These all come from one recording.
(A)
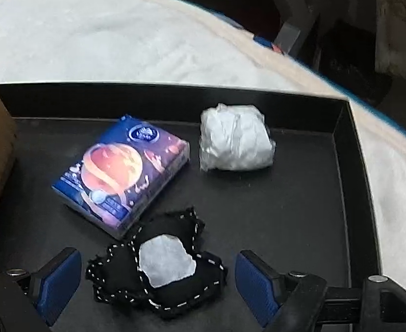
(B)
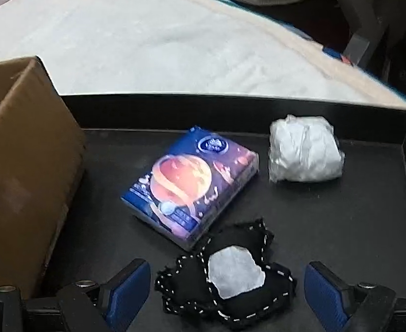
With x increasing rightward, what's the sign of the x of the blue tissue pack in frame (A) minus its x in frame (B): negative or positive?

negative

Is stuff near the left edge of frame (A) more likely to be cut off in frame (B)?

no

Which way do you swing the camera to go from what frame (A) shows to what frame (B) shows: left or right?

left

